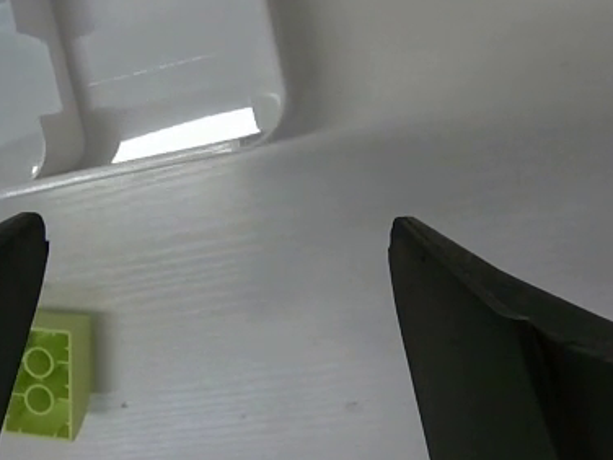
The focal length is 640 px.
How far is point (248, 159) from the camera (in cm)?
26.3
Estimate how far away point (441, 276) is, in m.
0.110
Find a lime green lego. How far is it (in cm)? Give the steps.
Position in the image: (52, 382)
Endpoints: (43, 436), (60, 313)
Span in pixels = sqrt((60 - 43)^2 + (436 - 313)^2) = 124 px
Physical span ≈ 5.0 cm
Depth = focal length * physical span / span in pixels = 640 * 5.0 / 124 = 25.8 cm
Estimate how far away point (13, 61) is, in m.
0.276
